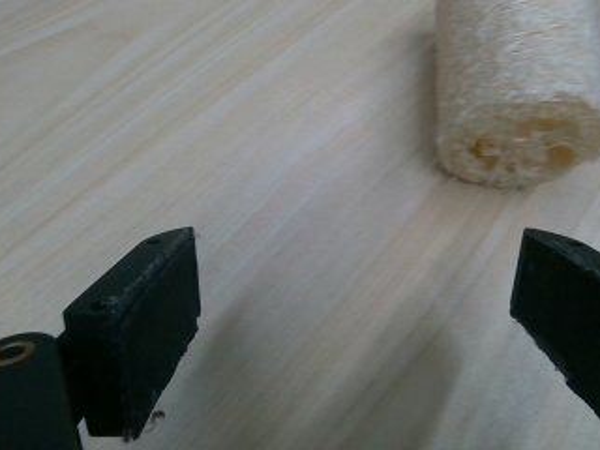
range to point (593, 390) (centimeters)	7
distance camera to the loofah at (516, 89) (centimeters)	10
point (497, 383) / the loofah at (516, 89) distance (centimeters)	8
estimated depth of point (165, 302) (centimeters)	8
spatial distance point (10, 156) to point (165, 302) (centimeters)	10
